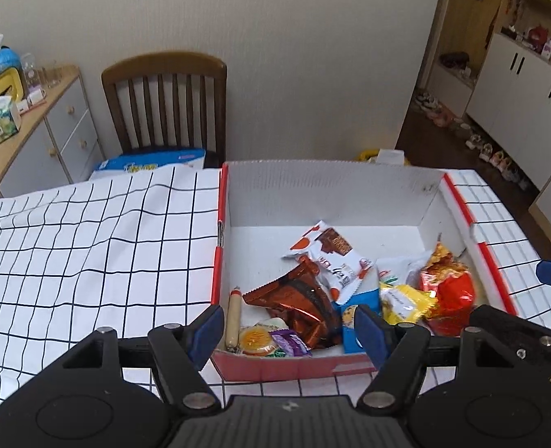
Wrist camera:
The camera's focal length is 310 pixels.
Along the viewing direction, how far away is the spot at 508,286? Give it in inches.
13.8 inches
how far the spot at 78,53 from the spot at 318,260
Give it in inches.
40.3 inches
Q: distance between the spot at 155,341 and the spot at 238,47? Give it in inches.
39.8 inches
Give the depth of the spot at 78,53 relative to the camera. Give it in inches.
29.4 inches
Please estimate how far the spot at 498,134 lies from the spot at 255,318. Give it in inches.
92.5 inches
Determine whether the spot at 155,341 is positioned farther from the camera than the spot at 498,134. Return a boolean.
False
